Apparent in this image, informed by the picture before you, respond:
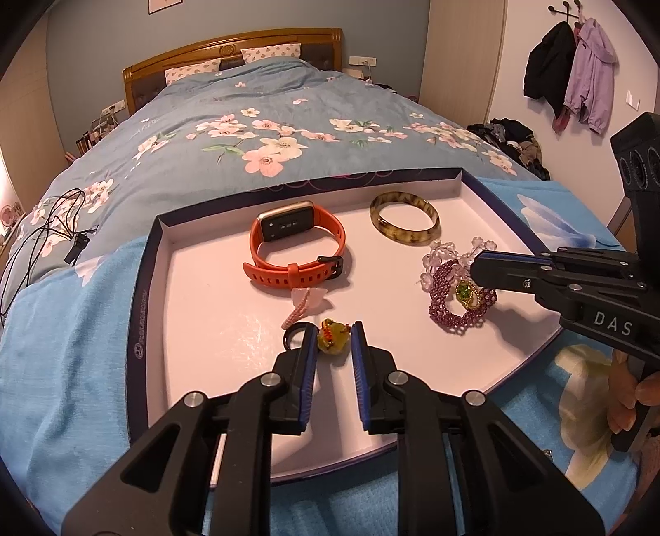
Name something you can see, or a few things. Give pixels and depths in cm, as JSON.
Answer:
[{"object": "yellow charm", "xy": [332, 337], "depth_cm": 12.7}]

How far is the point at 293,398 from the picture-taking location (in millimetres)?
74

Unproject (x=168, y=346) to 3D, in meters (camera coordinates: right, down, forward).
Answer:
(-0.102, 0.050, 0.128)

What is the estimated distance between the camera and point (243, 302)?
0.504ft

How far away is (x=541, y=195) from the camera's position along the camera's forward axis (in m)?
0.286

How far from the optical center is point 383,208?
22.1 cm

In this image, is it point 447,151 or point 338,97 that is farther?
point 338,97

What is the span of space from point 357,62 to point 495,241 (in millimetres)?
2291

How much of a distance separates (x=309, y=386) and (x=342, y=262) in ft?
0.300

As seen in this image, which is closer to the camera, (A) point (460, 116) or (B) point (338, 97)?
(B) point (338, 97)

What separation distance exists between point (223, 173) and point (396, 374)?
0.389 m

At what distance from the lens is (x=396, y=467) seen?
0.306ft

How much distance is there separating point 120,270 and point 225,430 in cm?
18.1

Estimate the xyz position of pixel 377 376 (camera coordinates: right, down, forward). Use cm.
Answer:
(1.6, 3.9, 8.3)

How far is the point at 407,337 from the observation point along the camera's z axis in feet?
0.467

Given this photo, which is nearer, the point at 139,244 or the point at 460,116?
the point at 139,244

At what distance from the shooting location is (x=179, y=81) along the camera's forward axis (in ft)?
3.800

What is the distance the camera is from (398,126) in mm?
688
